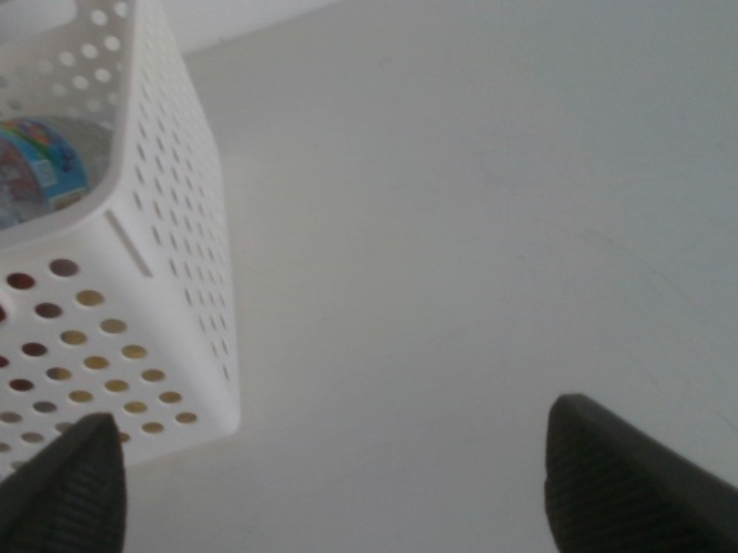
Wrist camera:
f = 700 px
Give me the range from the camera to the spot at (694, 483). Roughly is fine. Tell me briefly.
Maybe 9 centimeters.
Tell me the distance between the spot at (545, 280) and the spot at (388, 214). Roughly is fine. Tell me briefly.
My estimate is 10 centimeters.
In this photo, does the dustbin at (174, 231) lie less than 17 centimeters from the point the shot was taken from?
no
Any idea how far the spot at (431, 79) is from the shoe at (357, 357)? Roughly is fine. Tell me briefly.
I can't tell, because I don't see any shoe.
